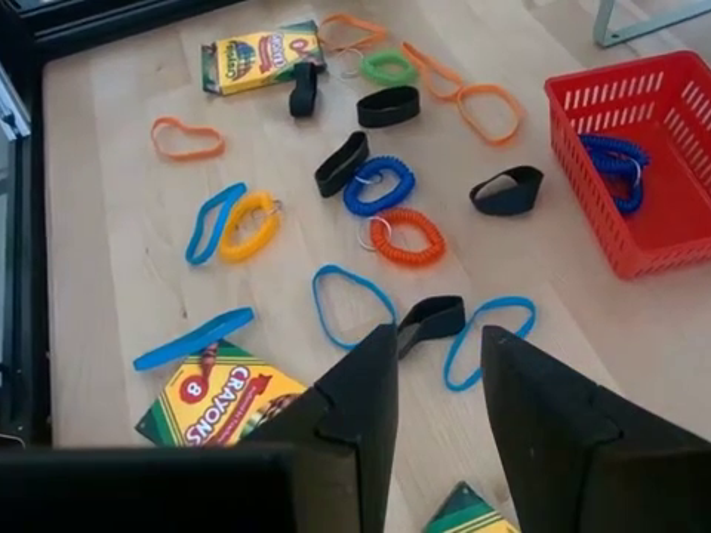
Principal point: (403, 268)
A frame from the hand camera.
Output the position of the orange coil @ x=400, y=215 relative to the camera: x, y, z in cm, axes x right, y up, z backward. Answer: (0.0, 3.6, -35.4)
